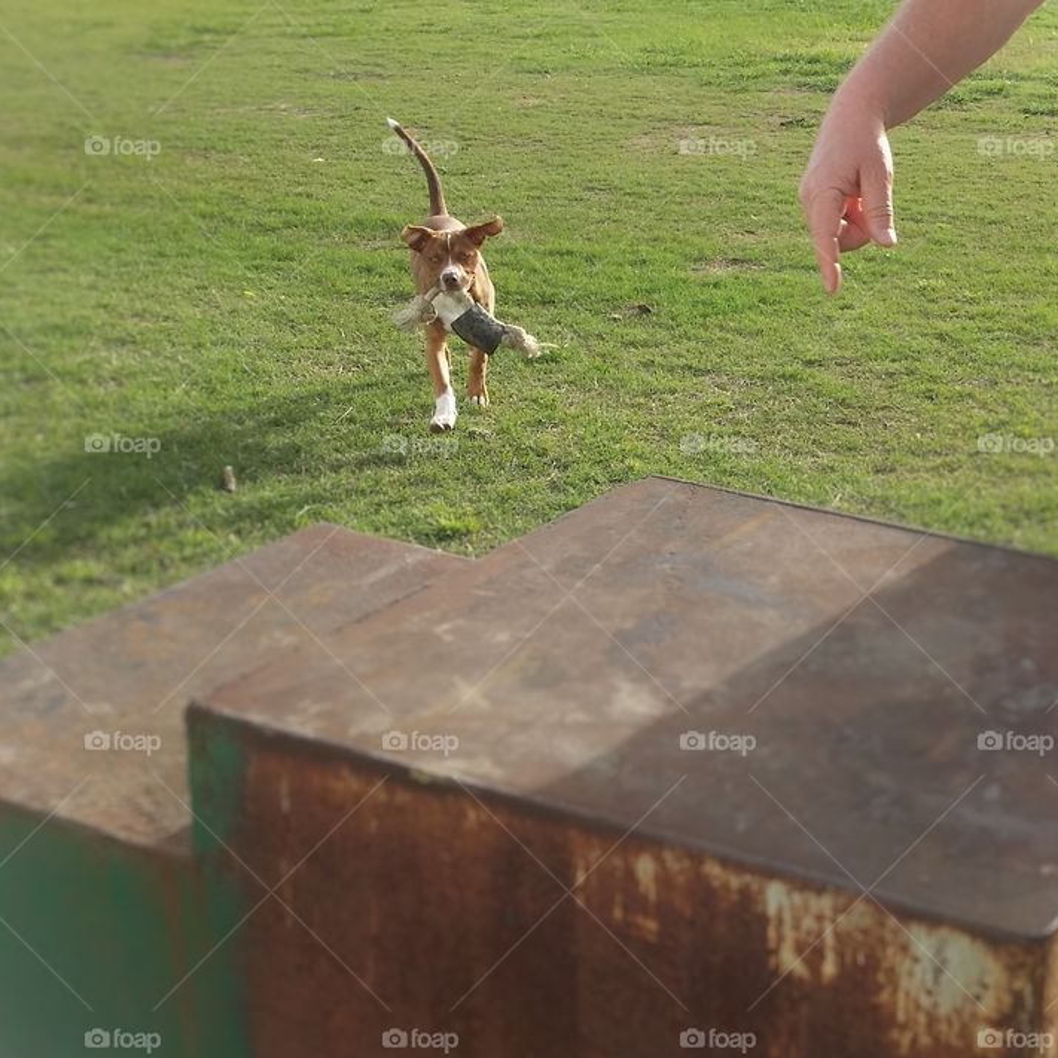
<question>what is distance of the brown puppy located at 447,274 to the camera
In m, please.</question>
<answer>4.46</answer>
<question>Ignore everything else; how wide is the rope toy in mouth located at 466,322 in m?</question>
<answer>0.07</answer>
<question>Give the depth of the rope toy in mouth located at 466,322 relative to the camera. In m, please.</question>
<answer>4.54</answer>
